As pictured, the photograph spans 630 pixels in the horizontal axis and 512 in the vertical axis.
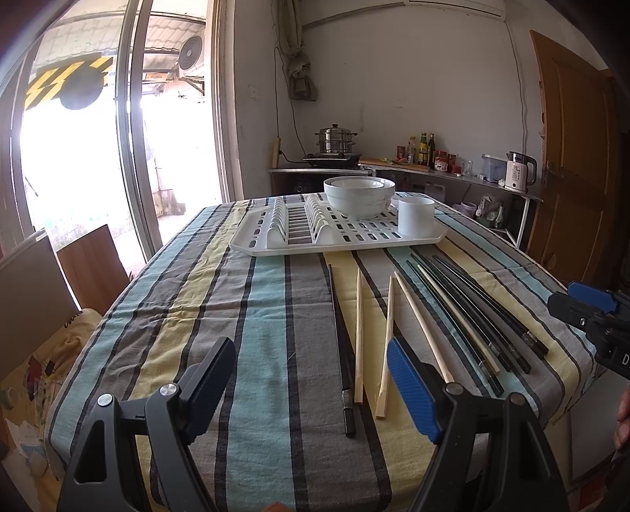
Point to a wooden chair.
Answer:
(93, 272)

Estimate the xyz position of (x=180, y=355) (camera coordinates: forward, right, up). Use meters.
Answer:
(0.202, -0.128, -0.077)

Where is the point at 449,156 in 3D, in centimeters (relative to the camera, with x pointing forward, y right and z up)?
(139.7, 99.7, 87.1)

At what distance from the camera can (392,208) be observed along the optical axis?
1.838 ft

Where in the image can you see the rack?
(339, 240)

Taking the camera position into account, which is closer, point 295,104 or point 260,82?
point 260,82

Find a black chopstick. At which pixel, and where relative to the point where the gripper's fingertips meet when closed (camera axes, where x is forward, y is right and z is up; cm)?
[341, 347], offset (8.3, 2.7, -3.0)

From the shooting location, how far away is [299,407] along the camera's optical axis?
161 mm

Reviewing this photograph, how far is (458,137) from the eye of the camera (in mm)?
1311

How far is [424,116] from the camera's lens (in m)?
1.361

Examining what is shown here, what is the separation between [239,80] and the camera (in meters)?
1.108

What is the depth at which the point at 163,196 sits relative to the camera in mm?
2770

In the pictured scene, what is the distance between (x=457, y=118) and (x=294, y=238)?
68.45 inches

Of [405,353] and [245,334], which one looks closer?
[405,353]

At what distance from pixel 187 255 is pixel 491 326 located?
0.477 metres

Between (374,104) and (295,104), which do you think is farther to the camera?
(295,104)

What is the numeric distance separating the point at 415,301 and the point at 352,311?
0.254ft

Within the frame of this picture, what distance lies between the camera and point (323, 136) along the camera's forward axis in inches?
59.15

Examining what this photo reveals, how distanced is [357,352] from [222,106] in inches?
63.64

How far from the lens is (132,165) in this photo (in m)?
0.851
